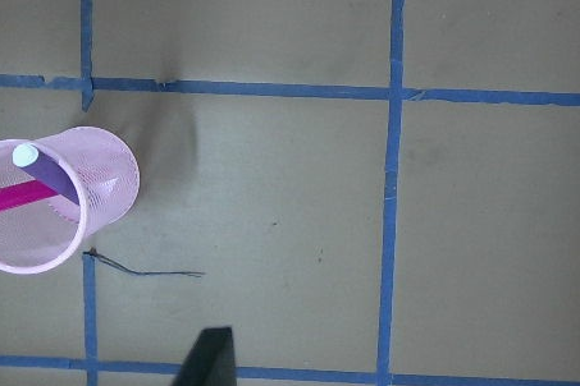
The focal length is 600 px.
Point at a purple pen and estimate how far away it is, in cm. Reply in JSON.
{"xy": [27, 157], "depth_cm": 36.4}
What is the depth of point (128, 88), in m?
0.476
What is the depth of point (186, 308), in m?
0.497
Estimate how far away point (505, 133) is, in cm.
47.2
